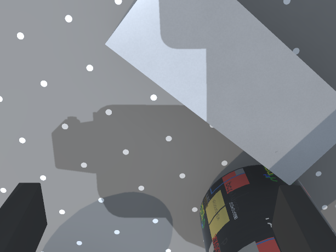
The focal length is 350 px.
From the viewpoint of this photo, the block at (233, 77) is 15.4 centimetres away.
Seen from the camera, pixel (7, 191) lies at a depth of 20.9 centimetres.
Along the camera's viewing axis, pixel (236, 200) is 18.0 centimetres out.
